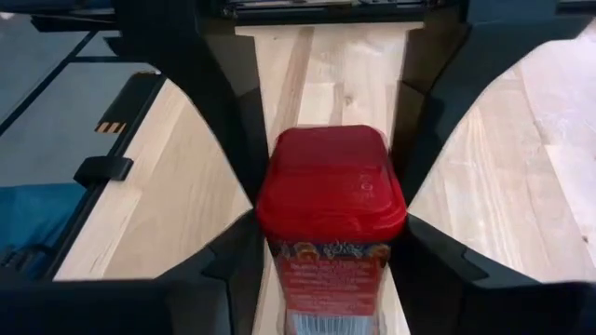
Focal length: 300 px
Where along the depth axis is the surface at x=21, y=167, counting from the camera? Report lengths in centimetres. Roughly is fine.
Close to 154 cm.

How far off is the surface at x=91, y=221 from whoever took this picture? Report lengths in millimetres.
Looks like 281 mm.

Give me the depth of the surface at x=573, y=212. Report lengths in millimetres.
Close to 238 mm.

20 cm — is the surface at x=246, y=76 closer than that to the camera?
yes

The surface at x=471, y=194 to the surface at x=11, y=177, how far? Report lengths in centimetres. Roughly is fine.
That's roughly 203 cm.

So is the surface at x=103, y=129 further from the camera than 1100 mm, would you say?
yes

